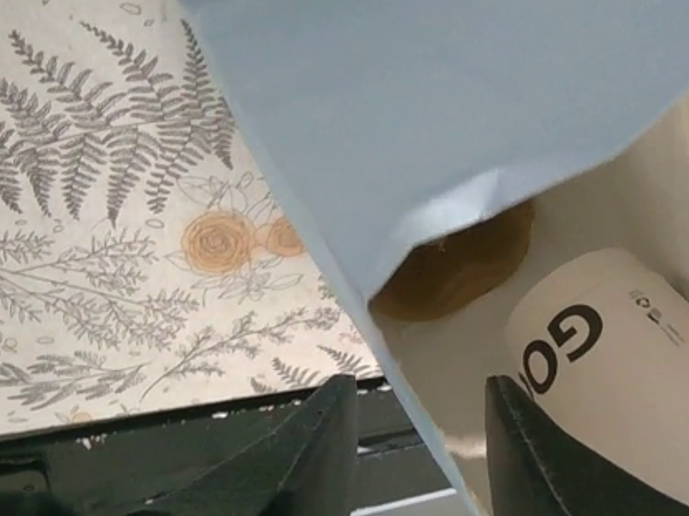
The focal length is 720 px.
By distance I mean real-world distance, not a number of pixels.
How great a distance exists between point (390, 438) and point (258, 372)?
0.126 m

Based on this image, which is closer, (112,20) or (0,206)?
(112,20)

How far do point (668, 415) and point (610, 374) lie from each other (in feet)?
0.074

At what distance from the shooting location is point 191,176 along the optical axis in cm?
38.9

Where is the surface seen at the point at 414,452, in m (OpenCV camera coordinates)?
(0.055, 0.149, 0.541)

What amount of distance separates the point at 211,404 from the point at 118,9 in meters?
0.242

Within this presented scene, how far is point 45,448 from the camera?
1.456 feet

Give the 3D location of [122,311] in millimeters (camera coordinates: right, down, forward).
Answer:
(-122, 30, 415)

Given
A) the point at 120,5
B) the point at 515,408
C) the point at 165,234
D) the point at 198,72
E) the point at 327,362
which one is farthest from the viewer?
the point at 327,362

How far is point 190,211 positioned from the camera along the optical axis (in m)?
0.399

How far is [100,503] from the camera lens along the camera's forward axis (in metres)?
0.474

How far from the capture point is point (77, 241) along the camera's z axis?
389 millimetres

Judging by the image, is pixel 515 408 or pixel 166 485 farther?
pixel 166 485

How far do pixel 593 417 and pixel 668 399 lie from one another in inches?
0.93

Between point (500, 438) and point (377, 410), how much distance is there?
40.0cm

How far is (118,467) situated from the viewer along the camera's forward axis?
0.466 metres

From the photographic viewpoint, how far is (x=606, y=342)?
0.735 feet

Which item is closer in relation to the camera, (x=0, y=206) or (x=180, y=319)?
(x=0, y=206)

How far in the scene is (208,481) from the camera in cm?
8.8

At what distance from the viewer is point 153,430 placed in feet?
1.511

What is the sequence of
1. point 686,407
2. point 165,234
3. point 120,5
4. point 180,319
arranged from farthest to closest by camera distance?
point 180,319 > point 165,234 > point 120,5 > point 686,407

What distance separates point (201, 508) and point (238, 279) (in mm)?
354

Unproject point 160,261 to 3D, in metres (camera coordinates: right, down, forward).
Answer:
(-0.099, 0.002, 0.408)
